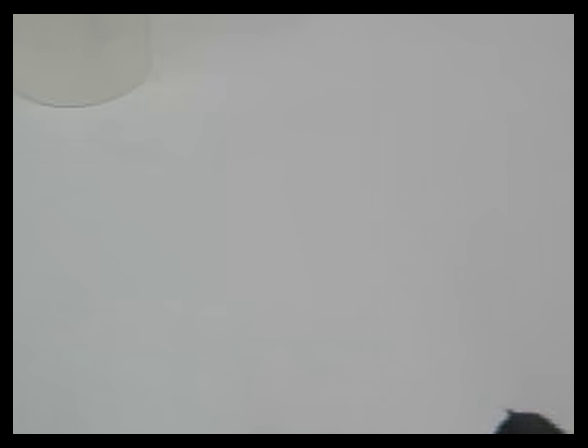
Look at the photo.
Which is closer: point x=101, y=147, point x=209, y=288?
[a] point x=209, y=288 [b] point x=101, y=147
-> a
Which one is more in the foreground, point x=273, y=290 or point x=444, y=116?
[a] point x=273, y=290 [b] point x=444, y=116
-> a
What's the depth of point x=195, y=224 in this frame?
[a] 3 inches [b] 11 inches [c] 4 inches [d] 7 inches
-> b
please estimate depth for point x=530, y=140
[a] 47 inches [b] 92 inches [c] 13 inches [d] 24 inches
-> c
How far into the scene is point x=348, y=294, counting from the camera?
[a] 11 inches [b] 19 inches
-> a
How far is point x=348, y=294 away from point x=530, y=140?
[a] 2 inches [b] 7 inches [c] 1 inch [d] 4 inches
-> d
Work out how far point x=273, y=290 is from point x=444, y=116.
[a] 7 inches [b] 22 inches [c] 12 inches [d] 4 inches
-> d
